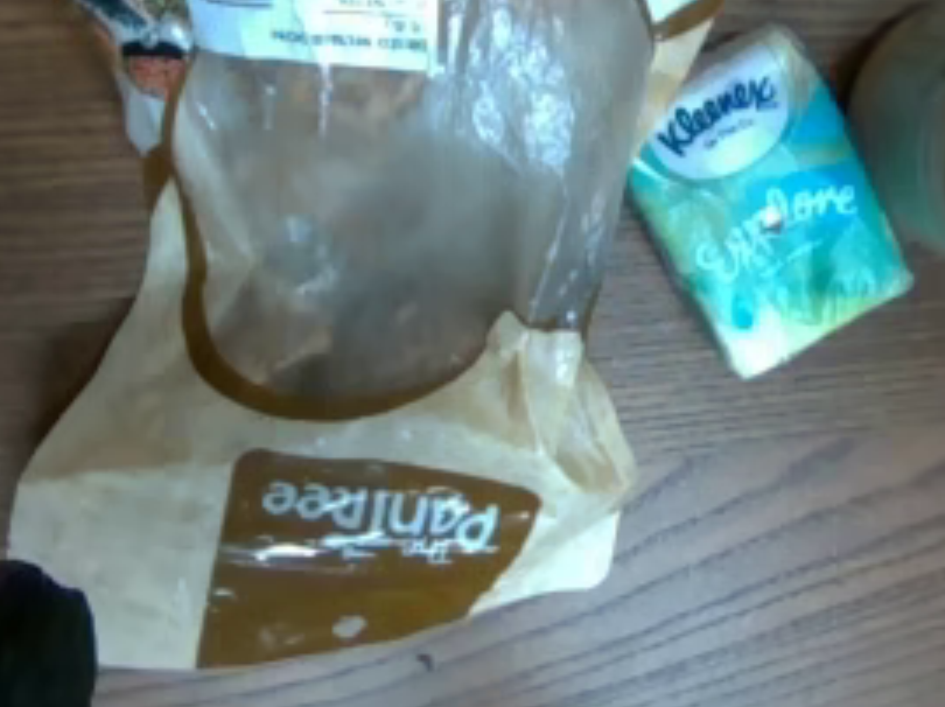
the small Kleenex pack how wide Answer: 52 millimeters
